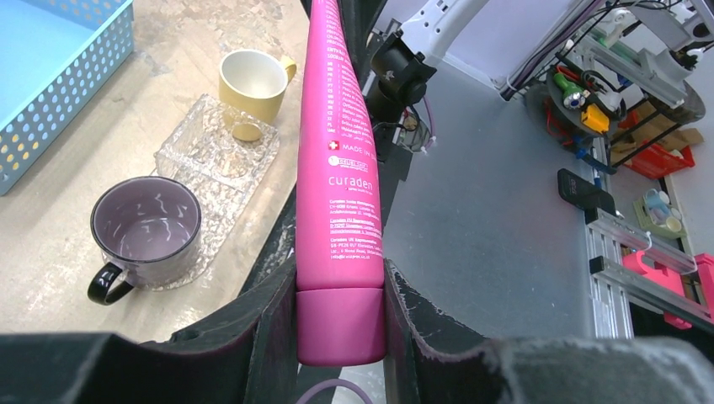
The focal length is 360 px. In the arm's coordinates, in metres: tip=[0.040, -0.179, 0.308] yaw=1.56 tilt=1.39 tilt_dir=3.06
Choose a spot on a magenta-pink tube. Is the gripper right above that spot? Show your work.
Magenta-pink tube: at (338, 231)
Going straight down, the gripper lands at: (343, 263)
Error right in the picture ~ -0.015 m
Error up in the picture ~ -0.007 m (measured in the arm's xy plane; from this camera angle, the point appears above the landing spot)
Picture right, in the arm's axes = (cos(yaw), sin(yaw)) = (cos(1.56), sin(1.56)) = (0.011, 1.000)
Picture up, in the arm's axes = (-sin(yaw), cos(yaw)) = (-1.000, 0.011)
Move = error right * picture right + error up * picture up = -0.015 * (0.011, 1.000) + (-0.007) * (-1.000, 0.011) = (0.007, -0.015) m
Goal = tip + move = (0.040, -0.179) + (0.007, -0.015) = (0.047, -0.194) m
Distance to move = sqrt(0.007**2 + (-0.015)**2) = 0.017 m
Lined up (within 0.02 m)? 0.017 < 0.02, so yes
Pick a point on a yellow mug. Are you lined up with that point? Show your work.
Yellow mug: at (256, 76)
Going straight down, the gripper lands at: (343, 263)
Error right in the picture ~ -0.057 m
Error up in the picture ~ 0.340 m
Picture right, in the arm's axes = (cos(yaw), sin(yaw)) = (cos(1.56), sin(1.56)) = (0.011, 1.000)
Picture up, in the arm's axes = (-sin(yaw), cos(yaw)) = (-1.000, 0.011)
Move = error right * picture right + error up * picture up = -0.057 * (0.011, 1.000) + 0.340 * (-1.000, 0.011) = (-0.341, -0.053) m
Goal = tip + move = (0.040, -0.179) + (-0.341, -0.053) = (-0.301, -0.232) m
Distance to move = sqrt((-0.341)**2 + (-0.053)**2) = 0.345 m
Lined up (within 0.02 m)? 0.345 >= 0.02, so no
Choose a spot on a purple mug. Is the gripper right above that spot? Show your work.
Purple mug: at (147, 209)
Going straight down, the gripper lands at: (343, 263)
Error right in the picture ~ -0.135 m
Error up in the picture ~ 0.137 m
Picture right, in the arm's axes = (cos(yaw), sin(yaw)) = (cos(1.56), sin(1.56)) = (0.011, 1.000)
Picture up, in the arm's axes = (-sin(yaw), cos(yaw)) = (-1.000, 0.011)
Move = error right * picture right + error up * picture up = -0.135 * (0.011, 1.000) + 0.137 * (-1.000, 0.011) = (-0.138, -0.133) m
Goal = tip + move = (0.040, -0.179) + (-0.138, -0.133) = (-0.098, -0.312) m
Distance to move = sqrt((-0.138)**2 + (-0.133)**2) = 0.192 m
Lined up (within 0.02 m)? 0.192 >= 0.02, so no
